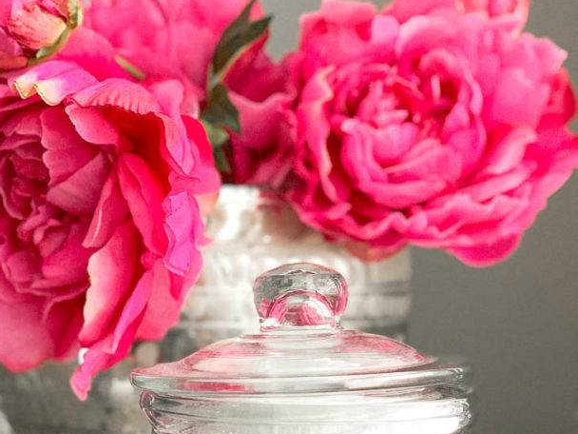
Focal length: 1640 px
<question>Tell me how far into the scene the pink peony flower at (60, 207) sits, measured from the camera.</question>
<answer>66.4 centimetres</answer>
<question>So how far away from us is the glass jar lid at (297, 348) in this picture?</question>
<answer>59.2 centimetres</answer>
<question>distance from camera to the point at (313, 128)?</question>
<answer>72.2 centimetres</answer>
<question>The pink peony flower at (60, 207) from the glass jar lid at (297, 348), distance?</question>
<answer>13.1 centimetres</answer>
